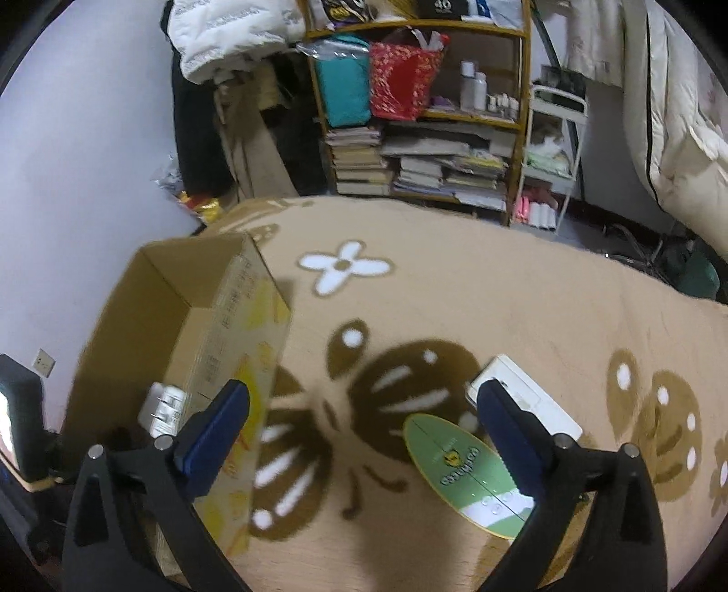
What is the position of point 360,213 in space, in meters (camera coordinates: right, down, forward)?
(-0.006, -0.128, 0.392)

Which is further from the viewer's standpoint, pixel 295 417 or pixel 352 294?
pixel 352 294

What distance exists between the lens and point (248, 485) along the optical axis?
17.3 centimetres

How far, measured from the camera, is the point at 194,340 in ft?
0.880

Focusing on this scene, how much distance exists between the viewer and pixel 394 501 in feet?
0.552

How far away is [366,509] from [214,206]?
1.091 metres

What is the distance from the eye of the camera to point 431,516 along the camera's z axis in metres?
0.156

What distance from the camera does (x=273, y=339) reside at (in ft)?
0.764

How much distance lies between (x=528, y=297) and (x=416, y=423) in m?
0.178

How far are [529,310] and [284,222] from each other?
35.2cm

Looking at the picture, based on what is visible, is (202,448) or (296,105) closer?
(202,448)

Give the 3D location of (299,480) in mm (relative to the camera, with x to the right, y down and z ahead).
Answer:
(-50, 138, 184)

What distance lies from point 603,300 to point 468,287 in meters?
0.183

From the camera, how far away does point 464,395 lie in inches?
8.32

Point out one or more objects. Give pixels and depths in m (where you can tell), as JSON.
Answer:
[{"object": "green board", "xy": [468, 473], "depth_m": 0.168}, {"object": "white plug adapter", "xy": [163, 409]}, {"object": "cluttered wooden bookshelf", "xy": [423, 118], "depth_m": 0.765}]

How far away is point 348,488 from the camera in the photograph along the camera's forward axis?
7.02 inches

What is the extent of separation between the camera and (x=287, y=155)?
93.0cm
